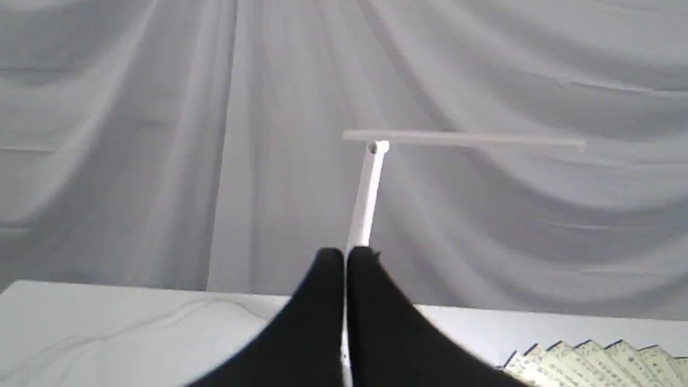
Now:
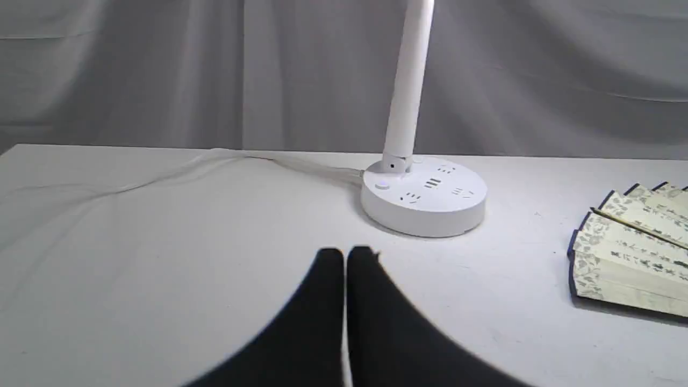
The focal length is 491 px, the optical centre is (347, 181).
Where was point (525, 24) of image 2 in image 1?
[468, 164]
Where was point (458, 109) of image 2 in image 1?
[410, 232]
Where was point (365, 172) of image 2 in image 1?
hidden
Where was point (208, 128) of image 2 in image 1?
[180, 239]
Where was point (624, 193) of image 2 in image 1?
[524, 353]
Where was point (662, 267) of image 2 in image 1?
out of view
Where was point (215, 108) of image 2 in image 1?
[189, 221]
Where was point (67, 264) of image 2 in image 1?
out of view
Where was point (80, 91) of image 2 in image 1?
[63, 199]
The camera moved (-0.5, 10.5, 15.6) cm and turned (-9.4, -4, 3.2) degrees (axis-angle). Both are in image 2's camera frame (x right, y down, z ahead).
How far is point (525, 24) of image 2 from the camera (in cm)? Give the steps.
Match in image 1: (468, 164)
Lens distortion: small
Without the rotation = (468, 164) rotated by (9.4, 4, -3.2) degrees = (505, 73)
Shift in y = 73 - 24 = 49 px
Pixels from centre = 73 - 181 = -108 px
Depth = (focal length * move down - pixels from centre * move ahead) / shift = (491 * 10.5 - (-108) * 15.6) / 49 = (5155.5 - (-1684.8)) / 49 = 6840.3 / 49 = 139.6 cm
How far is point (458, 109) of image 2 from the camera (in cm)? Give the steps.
Match in image 1: (410, 232)
Lens distortion: small
Without the rotation = (410, 232) rotated by (9.4, 4, -3.2) degrees = (446, 147)
Shift in y = 147 - 109 = 38 px
Pixels from centre = 147 - 181 = -34 px
Depth = (focal length * move down - pixels from centre * move ahead) / shift = (491 * 10.5 - (-34) * 15.6) / 38 = (5155.5 - (-530.4)) / 38 = 5685.9 / 38 = 149.6 cm
